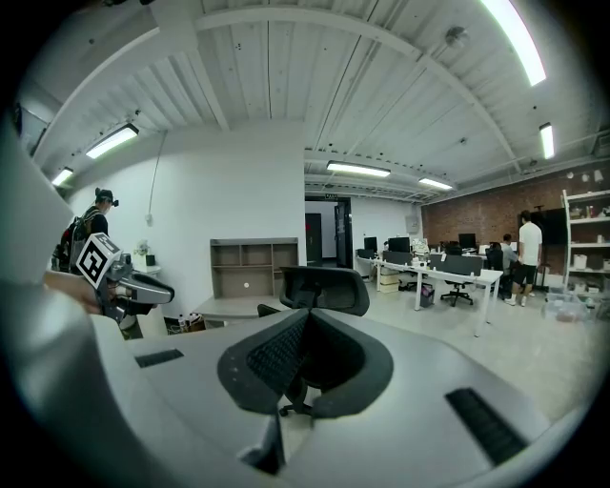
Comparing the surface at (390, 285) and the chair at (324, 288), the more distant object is the surface at (390, 285).
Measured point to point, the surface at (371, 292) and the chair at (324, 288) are 3.49 metres apart.
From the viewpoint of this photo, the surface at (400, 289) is 3.21 metres away.
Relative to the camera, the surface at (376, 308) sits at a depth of 2.46 metres.
